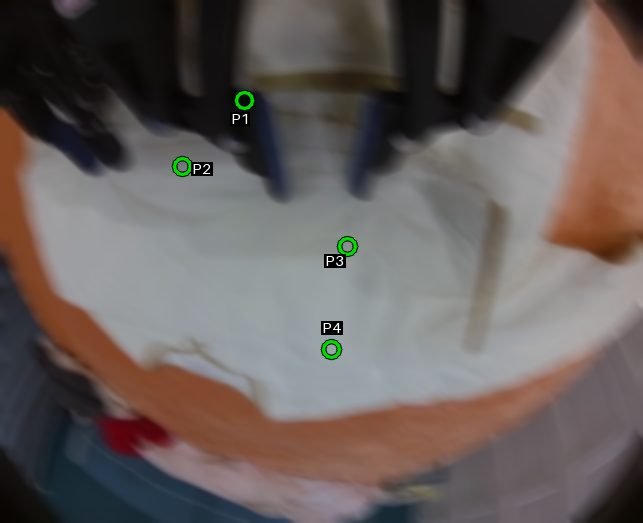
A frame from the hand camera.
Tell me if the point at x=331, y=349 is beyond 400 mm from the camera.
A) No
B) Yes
A) No
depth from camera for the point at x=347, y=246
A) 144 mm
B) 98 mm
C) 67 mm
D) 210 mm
A) 144 mm
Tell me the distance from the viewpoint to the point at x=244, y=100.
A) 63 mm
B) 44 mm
A) 63 mm
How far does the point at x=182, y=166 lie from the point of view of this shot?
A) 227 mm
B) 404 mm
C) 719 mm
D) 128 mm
D) 128 mm
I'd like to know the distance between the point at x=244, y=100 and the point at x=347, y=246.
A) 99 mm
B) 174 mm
A) 99 mm
